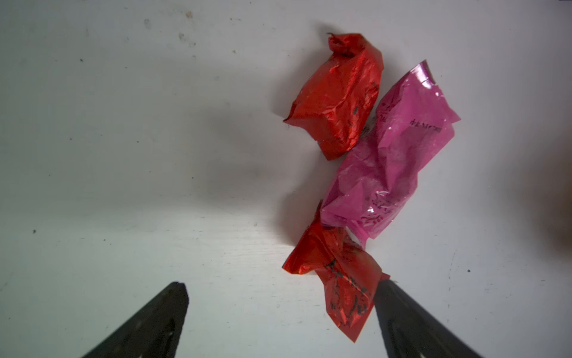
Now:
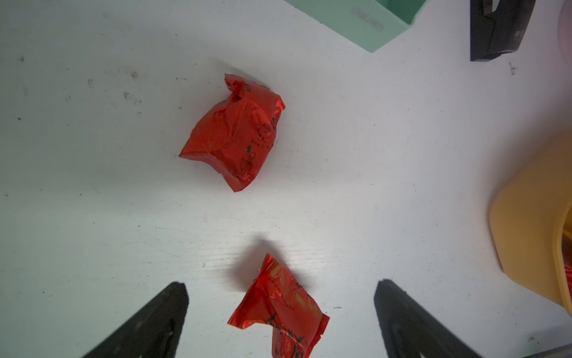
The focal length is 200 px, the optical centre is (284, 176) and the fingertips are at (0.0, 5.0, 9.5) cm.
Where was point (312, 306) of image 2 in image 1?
[371, 263]
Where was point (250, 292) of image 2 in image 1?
[304, 238]
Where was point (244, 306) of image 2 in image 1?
[298, 252]
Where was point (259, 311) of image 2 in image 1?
[316, 255]
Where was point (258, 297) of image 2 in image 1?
[314, 243]
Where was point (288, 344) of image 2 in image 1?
[348, 296]
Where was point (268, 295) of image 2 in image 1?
[325, 243]
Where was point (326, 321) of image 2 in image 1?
[385, 278]
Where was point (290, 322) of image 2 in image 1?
[351, 271]
